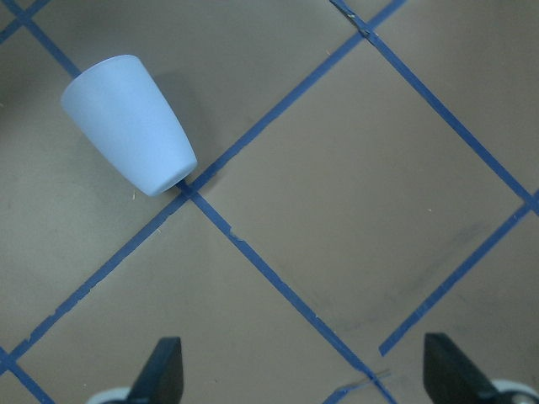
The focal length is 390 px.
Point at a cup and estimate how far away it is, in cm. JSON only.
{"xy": [114, 101], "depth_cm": 31.6}
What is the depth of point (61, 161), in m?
0.383
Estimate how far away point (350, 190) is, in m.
0.386
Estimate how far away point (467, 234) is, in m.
0.387
